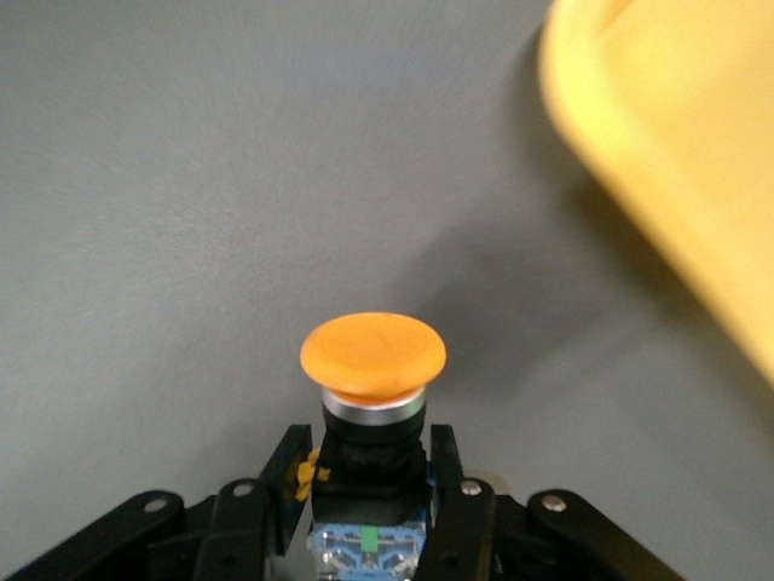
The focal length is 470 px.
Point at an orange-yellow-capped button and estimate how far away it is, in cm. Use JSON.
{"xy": [375, 357], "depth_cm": 12.5}
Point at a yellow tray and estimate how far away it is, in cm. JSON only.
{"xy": [657, 85], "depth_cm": 17.0}
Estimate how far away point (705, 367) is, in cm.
20.9
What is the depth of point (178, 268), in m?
0.197
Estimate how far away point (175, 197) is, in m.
0.188
